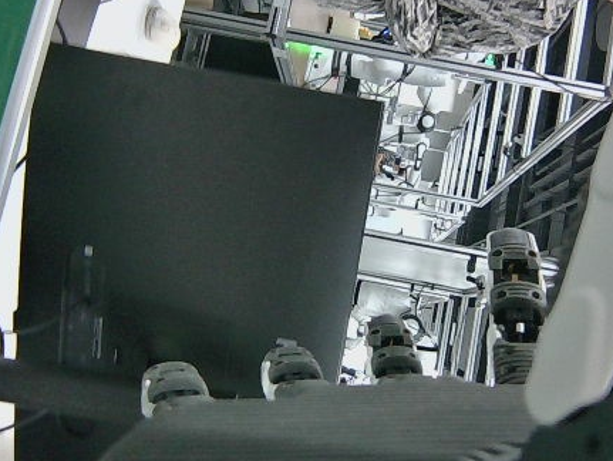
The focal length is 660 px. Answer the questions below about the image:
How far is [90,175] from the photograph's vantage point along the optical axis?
1.992 feet

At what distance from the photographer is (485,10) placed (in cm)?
153.2

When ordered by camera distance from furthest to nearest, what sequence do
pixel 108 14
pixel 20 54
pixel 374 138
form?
pixel 108 14
pixel 374 138
pixel 20 54

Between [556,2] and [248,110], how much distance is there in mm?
1231

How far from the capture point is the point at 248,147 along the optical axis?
569mm

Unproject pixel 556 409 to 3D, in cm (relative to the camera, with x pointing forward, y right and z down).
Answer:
(10.4, 4.0, 2.9)

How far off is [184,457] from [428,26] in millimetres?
1578

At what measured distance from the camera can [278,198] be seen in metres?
0.568

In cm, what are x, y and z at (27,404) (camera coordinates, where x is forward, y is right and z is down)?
(55.4, -22.5, 14.1)

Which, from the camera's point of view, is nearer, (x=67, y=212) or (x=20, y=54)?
(x=20, y=54)

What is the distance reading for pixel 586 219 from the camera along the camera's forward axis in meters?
0.112

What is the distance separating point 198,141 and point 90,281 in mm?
171

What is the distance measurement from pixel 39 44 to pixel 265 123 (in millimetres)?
304

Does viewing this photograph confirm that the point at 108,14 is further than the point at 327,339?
Yes

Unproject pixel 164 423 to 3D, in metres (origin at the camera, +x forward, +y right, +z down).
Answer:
(0.119, -0.025, 0.034)

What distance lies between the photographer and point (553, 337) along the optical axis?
10.7cm

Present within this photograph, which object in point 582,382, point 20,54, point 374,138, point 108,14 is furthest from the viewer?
point 108,14

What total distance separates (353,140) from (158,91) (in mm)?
177

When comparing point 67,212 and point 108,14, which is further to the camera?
point 108,14

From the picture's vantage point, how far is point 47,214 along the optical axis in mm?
625

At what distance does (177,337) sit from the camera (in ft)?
2.015

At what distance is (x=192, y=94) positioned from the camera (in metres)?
0.577

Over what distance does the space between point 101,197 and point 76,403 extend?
18.0 centimetres
